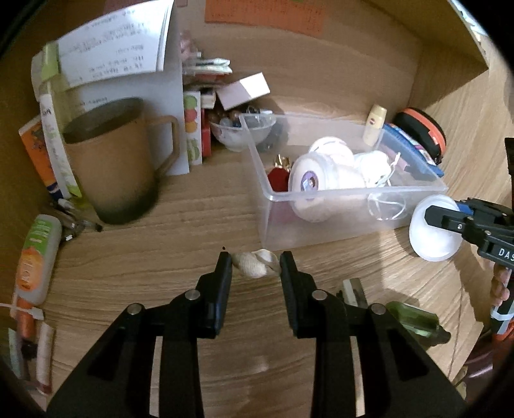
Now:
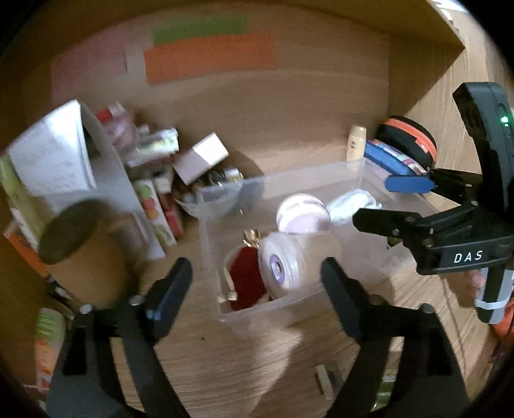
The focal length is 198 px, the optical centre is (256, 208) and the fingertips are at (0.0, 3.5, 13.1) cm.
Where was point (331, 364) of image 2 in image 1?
[355, 281]
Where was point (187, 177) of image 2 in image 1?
[227, 104]
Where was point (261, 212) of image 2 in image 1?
[286, 152]
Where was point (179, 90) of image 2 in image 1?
[232, 32]
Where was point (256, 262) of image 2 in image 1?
[286, 182]
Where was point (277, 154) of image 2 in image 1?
[304, 111]
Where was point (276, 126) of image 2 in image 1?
[309, 86]
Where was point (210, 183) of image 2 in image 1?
[248, 114]
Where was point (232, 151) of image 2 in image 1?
[266, 98]
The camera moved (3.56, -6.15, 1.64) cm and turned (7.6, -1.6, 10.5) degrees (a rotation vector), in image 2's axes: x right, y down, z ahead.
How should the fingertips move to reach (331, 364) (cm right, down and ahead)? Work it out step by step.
Same point in image 1: (355, 281)
Lens distortion: too large to triangulate
Estimated depth ≈ 12.5 cm
Right of the camera ≈ 6.6 cm
Down from the camera ≈ 13.9 cm
From the fingertips = (right, down, depth) - fingertips = (6.6, 13.9, 12.5) - (0.0, 3.5, 13.1) = (6.6, 10.4, -0.6) cm
If I closed now, would that point be between the fingertips? no
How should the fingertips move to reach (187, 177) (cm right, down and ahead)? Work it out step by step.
Same point in image 1: (227, 104)
Lens distortion: too large to triangulate
Estimated depth ≈ 24.7 cm
Right of the camera ≈ -9.2 cm
Down from the camera ≈ -4.0 cm
From the fingertips = (right, down, depth) - fingertips = (-9.2, -4.0, 24.7) - (0.0, 3.5, 13.1) = (-9.2, -7.5, 11.6) cm
If I closed now, would that point be between the fingertips? no
